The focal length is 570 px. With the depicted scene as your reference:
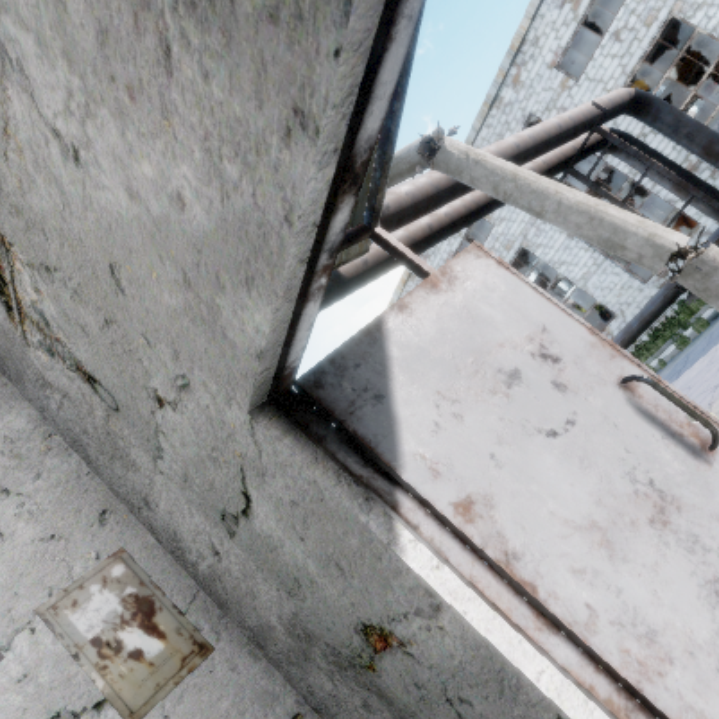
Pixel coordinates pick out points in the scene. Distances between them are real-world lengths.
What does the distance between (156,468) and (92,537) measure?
892mm

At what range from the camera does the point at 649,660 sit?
1.78 m

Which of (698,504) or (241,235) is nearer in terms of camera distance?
(241,235)

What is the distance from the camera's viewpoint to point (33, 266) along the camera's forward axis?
2678 millimetres

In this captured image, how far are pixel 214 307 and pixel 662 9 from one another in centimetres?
2422

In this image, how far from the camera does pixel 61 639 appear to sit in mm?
2832

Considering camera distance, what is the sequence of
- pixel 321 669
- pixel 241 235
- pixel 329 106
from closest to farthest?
pixel 329 106 → pixel 241 235 → pixel 321 669

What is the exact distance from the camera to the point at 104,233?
7.00 feet

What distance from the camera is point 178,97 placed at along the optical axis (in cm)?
159

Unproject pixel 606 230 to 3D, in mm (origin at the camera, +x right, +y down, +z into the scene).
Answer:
(2571, -1291, 6503)

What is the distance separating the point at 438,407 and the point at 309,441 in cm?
51

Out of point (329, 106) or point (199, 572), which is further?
point (199, 572)

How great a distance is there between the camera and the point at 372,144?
150cm

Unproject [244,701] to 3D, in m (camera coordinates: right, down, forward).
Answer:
(-0.64, 1.91, 2.92)

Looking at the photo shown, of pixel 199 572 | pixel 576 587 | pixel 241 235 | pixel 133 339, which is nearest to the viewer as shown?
pixel 241 235

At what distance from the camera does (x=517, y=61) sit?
2432cm

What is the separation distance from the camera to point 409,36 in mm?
1344

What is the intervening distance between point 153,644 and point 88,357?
64.0 inches

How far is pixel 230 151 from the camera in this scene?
1.55 meters

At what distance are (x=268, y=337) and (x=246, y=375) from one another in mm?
221

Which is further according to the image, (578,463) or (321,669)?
(321,669)

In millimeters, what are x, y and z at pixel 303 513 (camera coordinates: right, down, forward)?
(-216, 595, 2115)

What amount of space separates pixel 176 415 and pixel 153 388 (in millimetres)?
160
